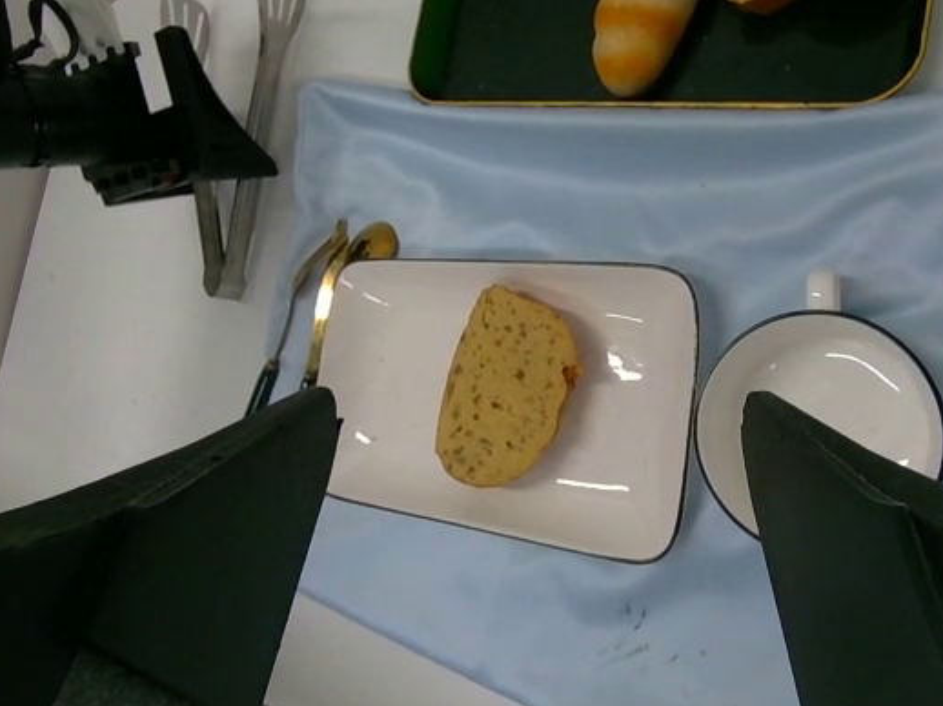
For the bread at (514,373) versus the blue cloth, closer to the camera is the blue cloth.
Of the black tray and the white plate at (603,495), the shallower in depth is the white plate.
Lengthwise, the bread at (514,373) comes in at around 0.111 m.
